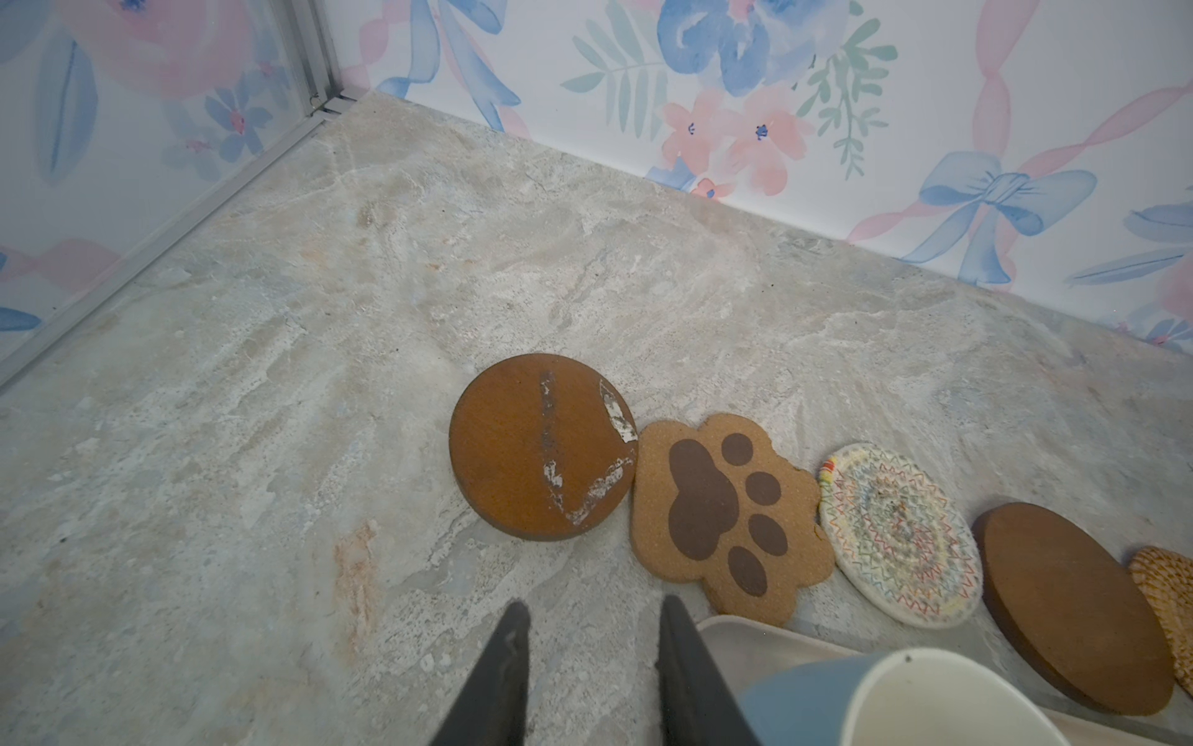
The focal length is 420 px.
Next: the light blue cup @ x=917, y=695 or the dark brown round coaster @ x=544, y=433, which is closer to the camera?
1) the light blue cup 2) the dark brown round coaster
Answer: 1) the light blue cup
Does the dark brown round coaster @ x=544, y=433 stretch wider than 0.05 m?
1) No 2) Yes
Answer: 2) Yes
